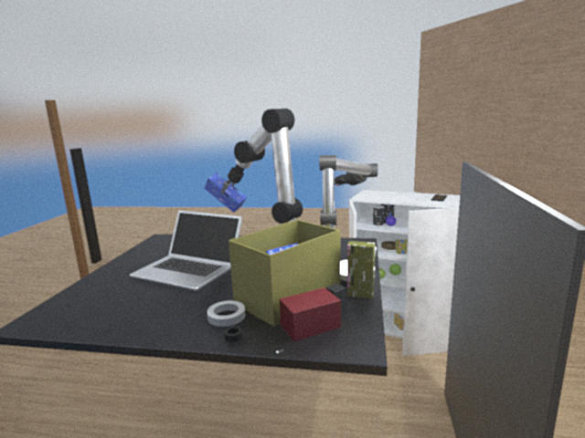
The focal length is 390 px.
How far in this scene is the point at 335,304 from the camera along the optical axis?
1.094 meters

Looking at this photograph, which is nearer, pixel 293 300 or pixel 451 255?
pixel 293 300

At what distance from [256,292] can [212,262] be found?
1.609 feet

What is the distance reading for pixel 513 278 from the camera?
3.652 ft

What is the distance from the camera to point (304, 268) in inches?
46.85

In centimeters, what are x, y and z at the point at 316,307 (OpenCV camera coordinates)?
(6.6, 24.0, 106.8)

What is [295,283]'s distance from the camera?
1173 millimetres

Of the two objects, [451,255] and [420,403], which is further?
[451,255]

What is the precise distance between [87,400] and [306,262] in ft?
5.495

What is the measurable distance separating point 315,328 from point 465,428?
0.996 meters

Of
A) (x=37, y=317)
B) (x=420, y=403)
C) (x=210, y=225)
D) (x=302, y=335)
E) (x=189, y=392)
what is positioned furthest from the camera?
(x=189, y=392)

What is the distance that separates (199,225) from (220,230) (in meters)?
0.112

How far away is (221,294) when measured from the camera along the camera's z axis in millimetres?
1353

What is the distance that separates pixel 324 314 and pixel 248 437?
1.084 metres

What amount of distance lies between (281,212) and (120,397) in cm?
140.5

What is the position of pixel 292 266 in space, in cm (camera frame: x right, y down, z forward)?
(0.1, 14.1, 115.2)

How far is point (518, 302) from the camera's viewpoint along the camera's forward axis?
1.072m

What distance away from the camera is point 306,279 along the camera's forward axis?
1.205 metres

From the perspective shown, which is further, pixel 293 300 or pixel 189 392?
pixel 189 392

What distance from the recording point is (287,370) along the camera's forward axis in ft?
7.422

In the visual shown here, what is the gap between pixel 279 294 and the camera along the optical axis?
44.58 inches

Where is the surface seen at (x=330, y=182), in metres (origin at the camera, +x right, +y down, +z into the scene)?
(0.143, -0.140, 1.482)

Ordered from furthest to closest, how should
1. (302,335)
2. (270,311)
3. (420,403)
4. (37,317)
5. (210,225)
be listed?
(420,403)
(210,225)
(37,317)
(270,311)
(302,335)
